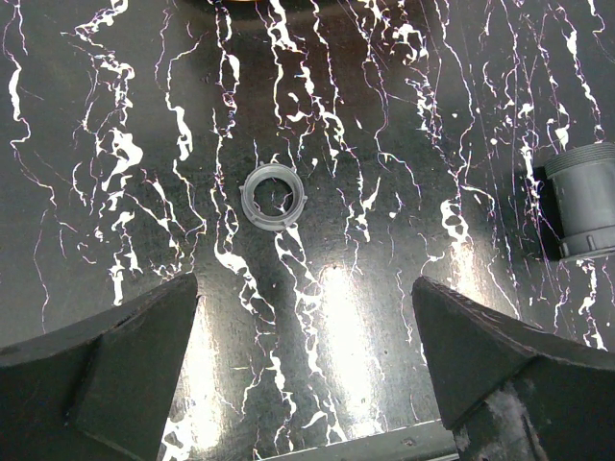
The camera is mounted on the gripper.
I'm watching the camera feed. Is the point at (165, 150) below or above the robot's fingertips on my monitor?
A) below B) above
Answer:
B) above
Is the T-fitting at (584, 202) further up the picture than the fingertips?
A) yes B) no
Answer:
A) yes
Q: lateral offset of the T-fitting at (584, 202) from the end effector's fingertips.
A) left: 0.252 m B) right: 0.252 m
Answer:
B) right: 0.252 m
